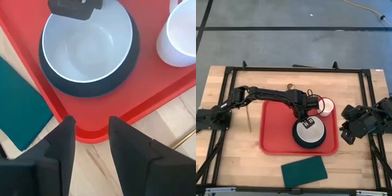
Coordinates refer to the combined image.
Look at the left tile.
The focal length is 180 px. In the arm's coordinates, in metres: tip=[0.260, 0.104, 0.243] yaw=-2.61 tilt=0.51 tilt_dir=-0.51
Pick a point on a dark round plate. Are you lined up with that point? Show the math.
Dark round plate: at (131, 54)
Where the gripper would land: (113, 116)
Offset right in the picture ≈ 0.036 m
Offset up in the picture ≈ 0.110 m
Picture right, in the arm's axes = (cos(yaw), sin(yaw)) = (cos(-2.61), sin(-2.61)) = (-0.862, -0.507)
Picture up, in the arm's axes = (-sin(yaw), cos(yaw)) = (0.507, -0.862)
Move = offset right × picture right + offset up × picture up = 0.036 × (-0.862, -0.507) + 0.110 × (0.507, -0.862) = (0.025, -0.113) m
Target = tip + move = (0.260, 0.104) + (0.025, -0.113) = (0.285, -0.009) m
Distance to move = √(0.025² + (-0.113)²) = 0.116 m
Lined up (within 0.02 m)? 0.116 ≥ 0.02, so no
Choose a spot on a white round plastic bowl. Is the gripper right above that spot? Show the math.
White round plastic bowl: at (86, 46)
Where the gripper would land: (113, 116)
Offset right in the picture ≈ -0.046 m
Offset up in the picture ≈ 0.136 m
Picture right, in the arm's axes = (cos(yaw), sin(yaw)) = (cos(-2.61), sin(-2.61)) = (-0.862, -0.507)
Picture up, in the arm's axes = (-sin(yaw), cos(yaw)) = (0.507, -0.862)
Move = offset right × picture right + offset up × picture up = -0.046 × (-0.862, -0.507) + 0.136 × (0.507, -0.862) = (0.109, -0.094) m
Target = tip + move = (0.260, 0.104) + (0.109, -0.094) = (0.369, 0.010) m
Distance to move = √(0.109² + (-0.094)²) = 0.144 m
Lined up (within 0.02 m)? 0.144 ≥ 0.02, so no
